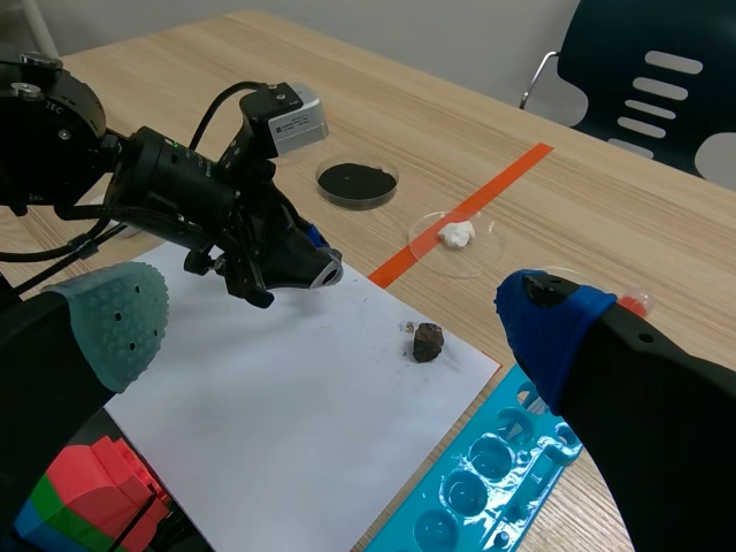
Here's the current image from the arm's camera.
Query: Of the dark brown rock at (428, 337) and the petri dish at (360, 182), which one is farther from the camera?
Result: the petri dish
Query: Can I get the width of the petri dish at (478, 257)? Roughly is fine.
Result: around 4 inches
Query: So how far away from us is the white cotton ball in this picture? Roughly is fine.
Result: around 17 inches
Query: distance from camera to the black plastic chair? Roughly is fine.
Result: around 39 inches
